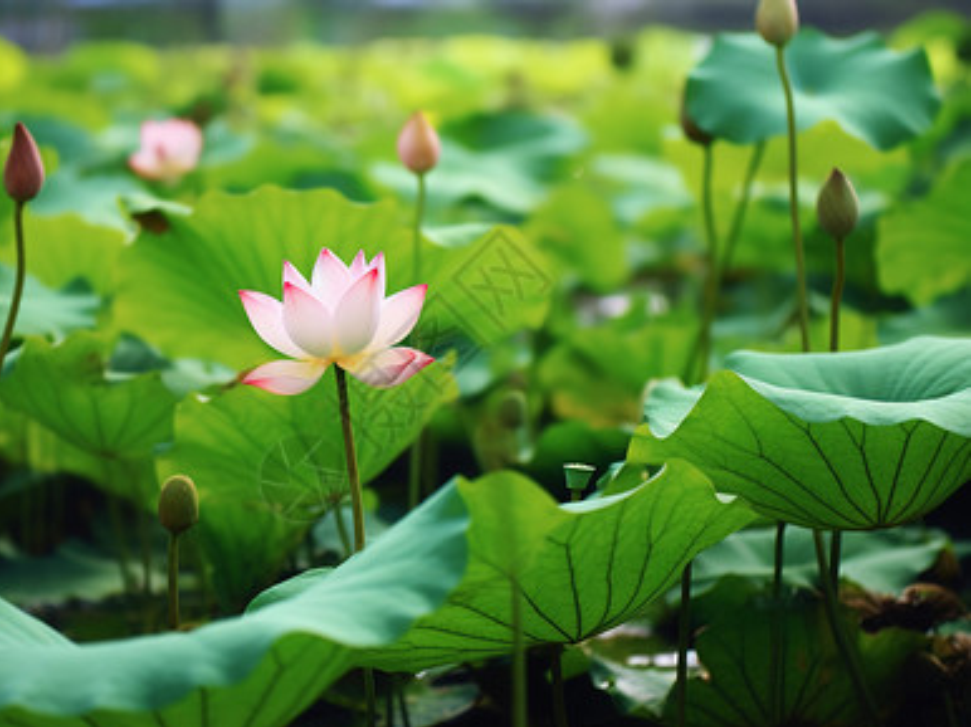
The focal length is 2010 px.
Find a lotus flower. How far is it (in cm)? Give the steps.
Pixel: (335, 325)
Edge pixels: (260, 333), (418, 315)
Size in the image = √((418 − 260)² + (333 − 315)²) = 159 px
True size ≈ 16.3 cm
Depth = focal length × true size ÷ size in the image = 2010 × 16.3 ÷ 159 = 206.1 cm
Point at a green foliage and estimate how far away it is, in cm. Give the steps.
Pixel: (562, 564)
Edge pixels: (366, 655), (738, 504)
Size in the image = √((738 − 366)² + (655 − 504)²) = 401 px
True size ≈ 40.3 cm
Depth = focal length × true size ÷ size in the image = 2010 × 40.3 ÷ 401 = 202.0 cm
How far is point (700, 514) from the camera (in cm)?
204.6
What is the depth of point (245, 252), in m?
2.623
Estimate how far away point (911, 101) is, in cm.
286.3
